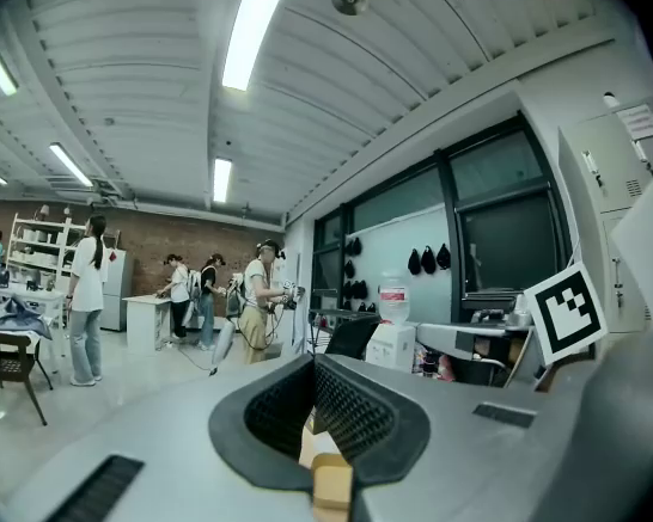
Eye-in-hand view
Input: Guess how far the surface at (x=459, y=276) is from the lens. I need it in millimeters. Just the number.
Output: 1642
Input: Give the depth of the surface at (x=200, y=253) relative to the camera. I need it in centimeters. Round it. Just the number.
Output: 416
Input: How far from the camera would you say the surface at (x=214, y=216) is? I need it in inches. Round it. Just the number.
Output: 166
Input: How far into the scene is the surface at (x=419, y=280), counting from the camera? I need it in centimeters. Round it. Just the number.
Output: 219
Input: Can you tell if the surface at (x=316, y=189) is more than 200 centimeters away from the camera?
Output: yes
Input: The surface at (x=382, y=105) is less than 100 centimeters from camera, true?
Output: no
